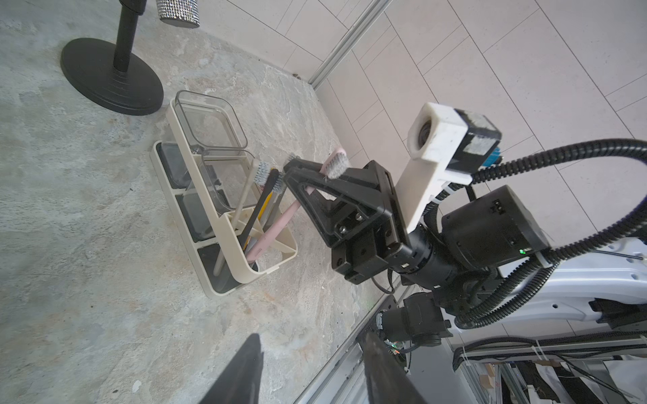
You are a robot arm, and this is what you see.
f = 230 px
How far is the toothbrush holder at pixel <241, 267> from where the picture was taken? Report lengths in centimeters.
24.1 centimeters
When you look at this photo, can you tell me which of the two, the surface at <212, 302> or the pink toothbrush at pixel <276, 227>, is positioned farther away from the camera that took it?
The surface at <212, 302>
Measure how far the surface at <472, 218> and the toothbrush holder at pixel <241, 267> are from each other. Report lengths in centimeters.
23.3 centimeters
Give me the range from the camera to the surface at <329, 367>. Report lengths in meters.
0.379 meters
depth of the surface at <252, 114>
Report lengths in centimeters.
51.1 centimeters
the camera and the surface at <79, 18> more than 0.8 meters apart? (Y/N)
N
